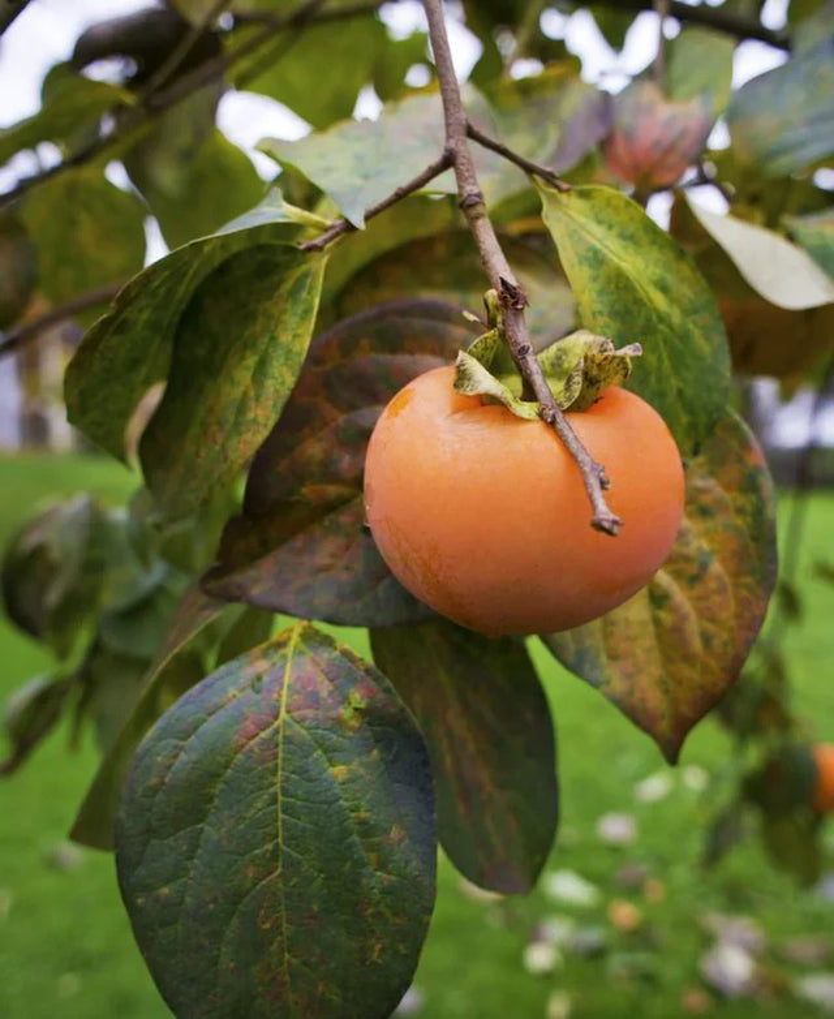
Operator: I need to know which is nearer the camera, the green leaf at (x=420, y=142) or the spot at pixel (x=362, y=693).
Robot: the spot at pixel (x=362, y=693)
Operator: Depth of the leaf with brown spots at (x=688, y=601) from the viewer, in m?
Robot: 0.417m
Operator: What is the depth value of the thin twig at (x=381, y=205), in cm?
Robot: 38.4cm
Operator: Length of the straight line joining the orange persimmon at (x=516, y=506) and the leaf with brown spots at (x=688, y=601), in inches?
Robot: 4.2in
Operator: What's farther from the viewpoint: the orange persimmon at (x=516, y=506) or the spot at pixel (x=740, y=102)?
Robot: the spot at pixel (x=740, y=102)
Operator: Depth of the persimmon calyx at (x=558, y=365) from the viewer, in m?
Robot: 0.368m
